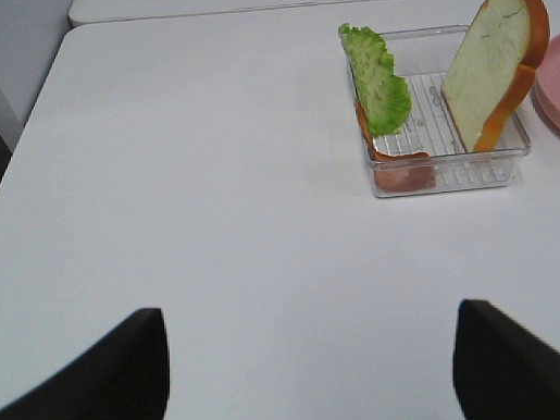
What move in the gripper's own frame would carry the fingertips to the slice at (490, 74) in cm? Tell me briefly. Approximately 16.4 cm to the right, 0.9 cm up and 36.9 cm forward.
